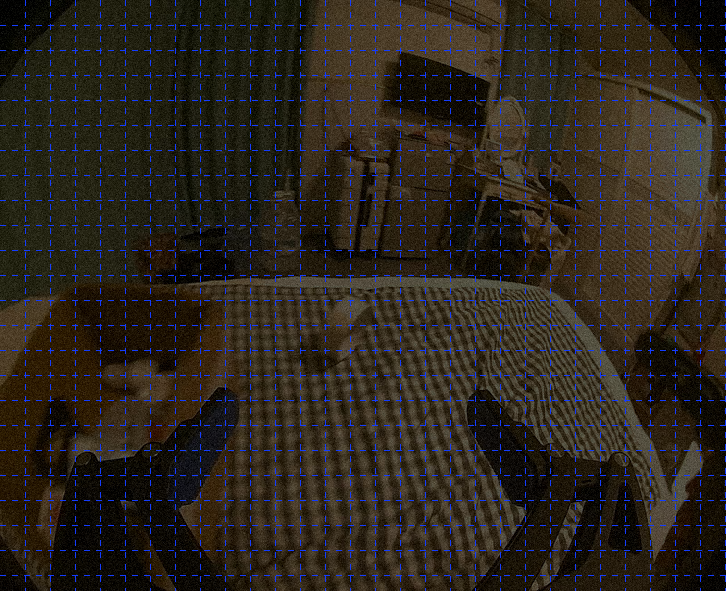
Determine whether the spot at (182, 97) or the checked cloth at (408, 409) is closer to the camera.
the checked cloth at (408, 409)
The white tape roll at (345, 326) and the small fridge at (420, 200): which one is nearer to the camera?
the white tape roll
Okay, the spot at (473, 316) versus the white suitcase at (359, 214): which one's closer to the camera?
the spot at (473, 316)
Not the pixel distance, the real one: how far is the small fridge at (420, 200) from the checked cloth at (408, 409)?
1.5m
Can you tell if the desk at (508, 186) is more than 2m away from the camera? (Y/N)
N
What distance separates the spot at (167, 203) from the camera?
1.5m
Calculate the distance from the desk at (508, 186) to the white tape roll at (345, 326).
1.7m
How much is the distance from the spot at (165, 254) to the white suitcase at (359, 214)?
1.2m
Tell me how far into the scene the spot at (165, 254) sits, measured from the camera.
1.3m
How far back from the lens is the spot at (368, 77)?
1.3m
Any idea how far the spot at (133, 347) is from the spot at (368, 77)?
1.9m
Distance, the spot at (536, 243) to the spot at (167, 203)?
2.3m
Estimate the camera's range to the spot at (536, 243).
1.3m
